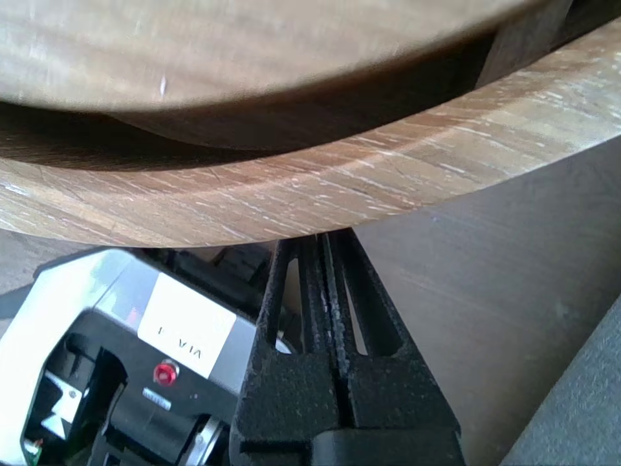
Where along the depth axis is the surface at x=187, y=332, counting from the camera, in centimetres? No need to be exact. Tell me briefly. Looking through the camera, the surface at x=187, y=332 is about 55 cm away.
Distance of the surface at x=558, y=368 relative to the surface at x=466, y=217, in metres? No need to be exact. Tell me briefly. As the crow flies, the surface at x=466, y=217 to the surface at x=558, y=368 is 0.29 m.
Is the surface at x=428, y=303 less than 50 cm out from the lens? No
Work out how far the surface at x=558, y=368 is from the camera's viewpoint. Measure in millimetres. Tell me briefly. In this image, the depth of the surface at x=558, y=368 is roughly 688 mm.
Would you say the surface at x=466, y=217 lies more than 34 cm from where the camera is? Yes
